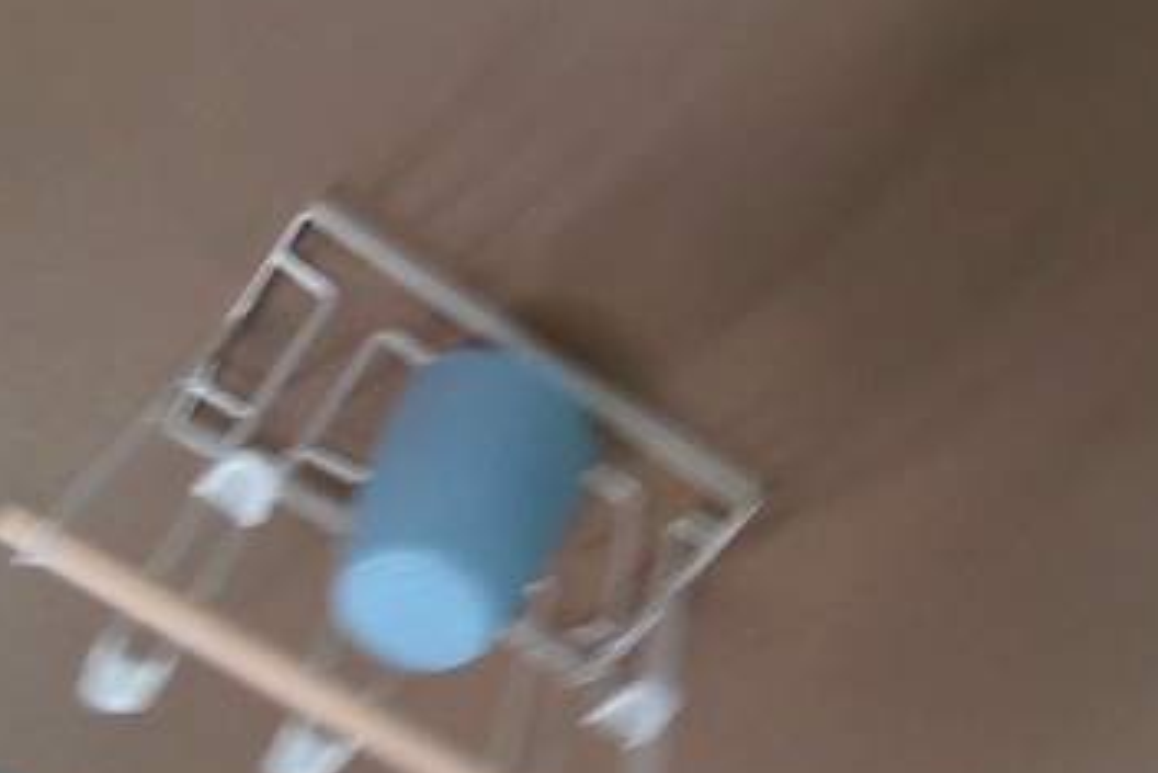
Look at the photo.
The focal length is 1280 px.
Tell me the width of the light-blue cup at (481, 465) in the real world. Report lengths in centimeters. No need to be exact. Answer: 7 cm
